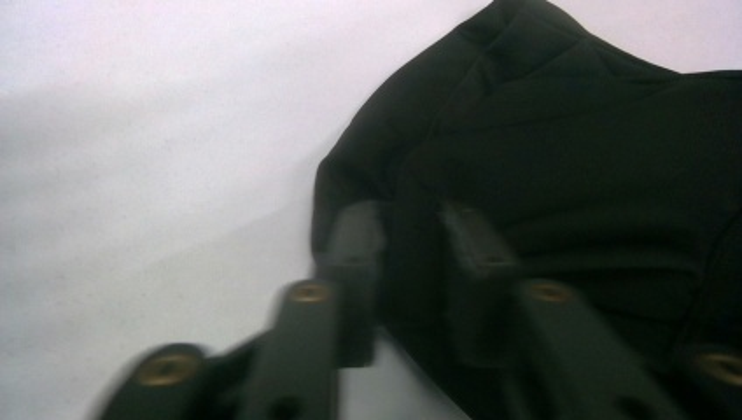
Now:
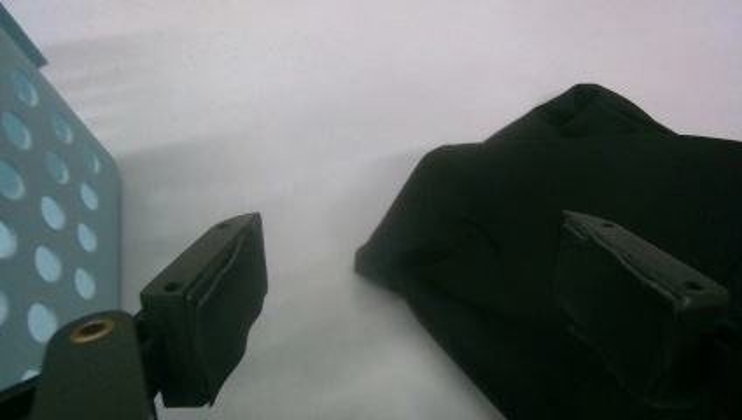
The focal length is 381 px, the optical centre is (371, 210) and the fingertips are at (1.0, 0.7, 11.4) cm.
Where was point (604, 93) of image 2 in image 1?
[531, 1]
